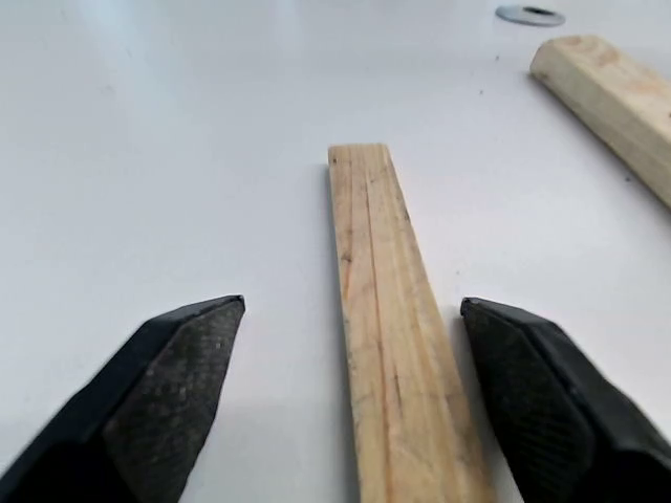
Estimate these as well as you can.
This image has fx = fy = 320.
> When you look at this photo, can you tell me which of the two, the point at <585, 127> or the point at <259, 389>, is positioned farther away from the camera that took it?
the point at <585, 127>
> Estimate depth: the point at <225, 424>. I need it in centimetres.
9 centimetres
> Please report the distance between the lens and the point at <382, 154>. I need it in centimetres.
14 centimetres
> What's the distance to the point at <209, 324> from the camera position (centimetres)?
8 centimetres
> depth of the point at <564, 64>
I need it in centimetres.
19 centimetres
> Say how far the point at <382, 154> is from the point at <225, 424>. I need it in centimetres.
12 centimetres
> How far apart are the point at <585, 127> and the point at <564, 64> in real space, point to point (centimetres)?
4 centimetres
